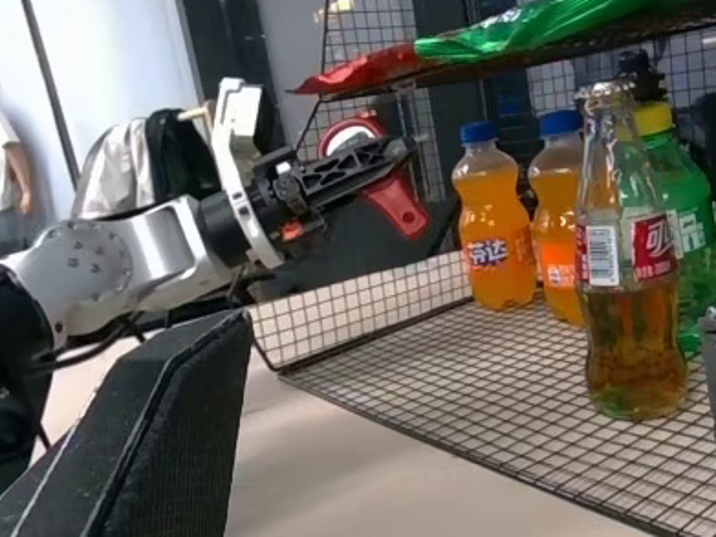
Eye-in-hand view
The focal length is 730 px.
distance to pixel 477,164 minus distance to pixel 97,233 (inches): 6.3
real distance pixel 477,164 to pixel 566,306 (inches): 5.8
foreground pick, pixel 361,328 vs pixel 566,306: pixel 566,306
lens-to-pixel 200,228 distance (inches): 17.5
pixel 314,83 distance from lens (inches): 20.2
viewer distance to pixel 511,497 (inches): 13.0
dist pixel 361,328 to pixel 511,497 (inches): 12.4
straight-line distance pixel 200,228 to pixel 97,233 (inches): 2.3
